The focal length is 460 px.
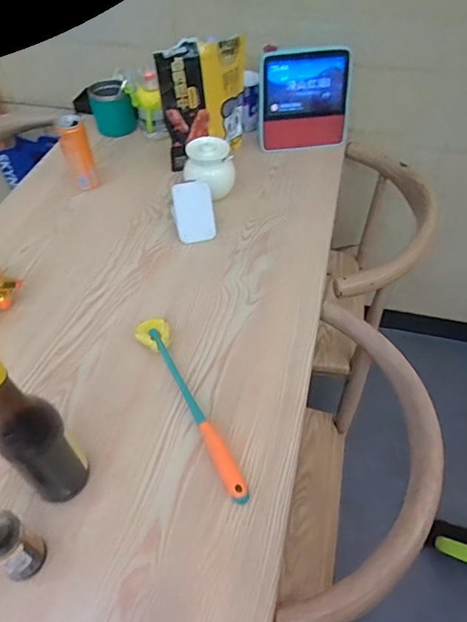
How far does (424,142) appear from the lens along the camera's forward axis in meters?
1.260

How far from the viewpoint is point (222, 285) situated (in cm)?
80.2

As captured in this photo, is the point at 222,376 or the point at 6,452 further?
the point at 222,376

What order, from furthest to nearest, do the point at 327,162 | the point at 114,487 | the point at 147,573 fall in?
the point at 327,162 > the point at 114,487 > the point at 147,573

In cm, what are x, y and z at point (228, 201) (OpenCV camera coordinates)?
(-1.1, -22.7, 94.8)

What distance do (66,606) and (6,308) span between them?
0.460m

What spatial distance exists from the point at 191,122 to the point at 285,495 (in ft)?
2.429

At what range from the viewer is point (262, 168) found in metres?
1.019

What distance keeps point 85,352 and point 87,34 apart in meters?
1.066

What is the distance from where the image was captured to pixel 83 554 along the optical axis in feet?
1.716

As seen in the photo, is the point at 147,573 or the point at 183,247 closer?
the point at 147,573

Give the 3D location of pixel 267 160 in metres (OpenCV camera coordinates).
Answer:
(0.077, -0.341, 1.039)

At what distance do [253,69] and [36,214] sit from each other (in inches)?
24.10

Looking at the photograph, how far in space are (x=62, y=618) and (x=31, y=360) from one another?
35.7 cm

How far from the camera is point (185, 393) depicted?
2.086ft

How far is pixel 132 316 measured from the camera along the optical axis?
0.749m

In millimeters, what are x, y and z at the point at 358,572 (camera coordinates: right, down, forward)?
(146, 305, 534)

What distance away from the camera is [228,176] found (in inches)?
36.89

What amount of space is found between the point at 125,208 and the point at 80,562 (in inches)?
25.89

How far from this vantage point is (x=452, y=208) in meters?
1.447

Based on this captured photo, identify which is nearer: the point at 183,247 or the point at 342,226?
the point at 183,247

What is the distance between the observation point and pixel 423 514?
550mm

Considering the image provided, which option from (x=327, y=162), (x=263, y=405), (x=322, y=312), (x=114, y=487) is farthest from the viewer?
(x=327, y=162)
